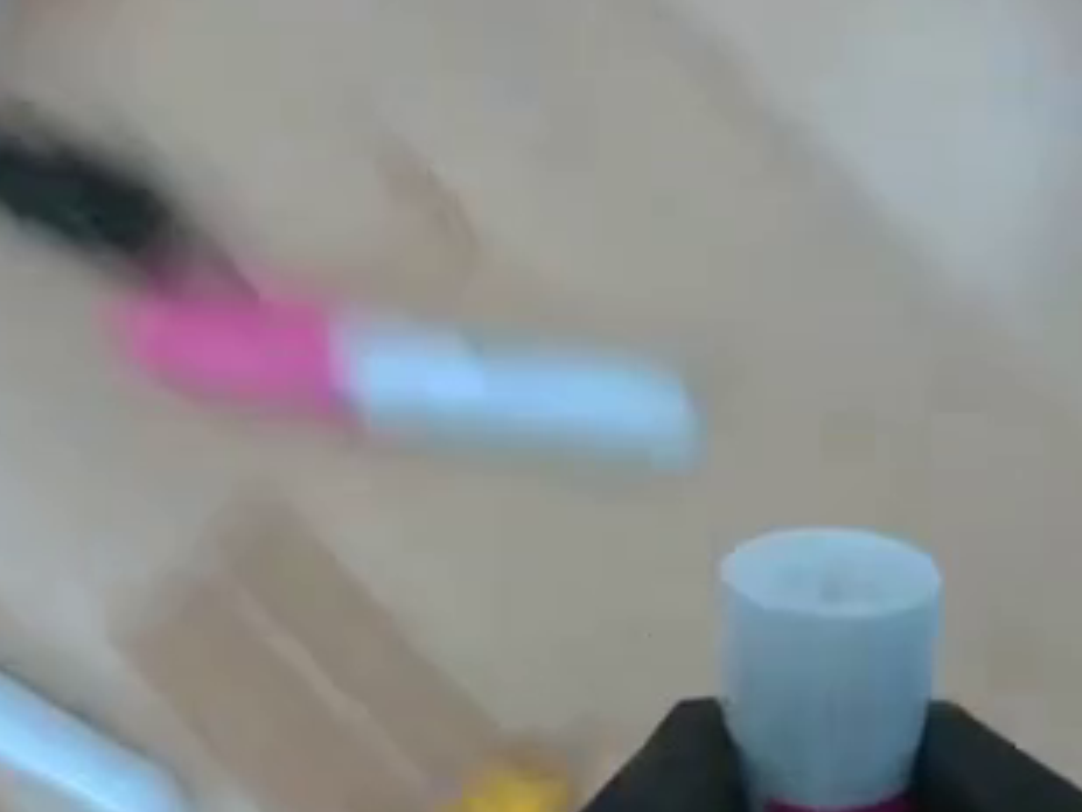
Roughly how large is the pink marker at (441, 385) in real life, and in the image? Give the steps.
Real size ≈ 9.3 cm
Endpoints: (122, 325), (693, 433)
Apparent size = √((693 - 122)² + (433 - 325)²) = 581 px
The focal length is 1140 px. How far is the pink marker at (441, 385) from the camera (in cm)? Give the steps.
Distance = focal length · real size / apparent size = 1140 · 9.3 / 581 = 18.2 cm
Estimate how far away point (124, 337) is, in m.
0.181
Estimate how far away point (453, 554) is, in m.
0.178
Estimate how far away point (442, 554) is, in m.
0.178
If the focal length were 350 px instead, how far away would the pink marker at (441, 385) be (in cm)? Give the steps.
Distance = focal length · real size / apparent size = 350 · 9.3 / 581 = 5.6 cm
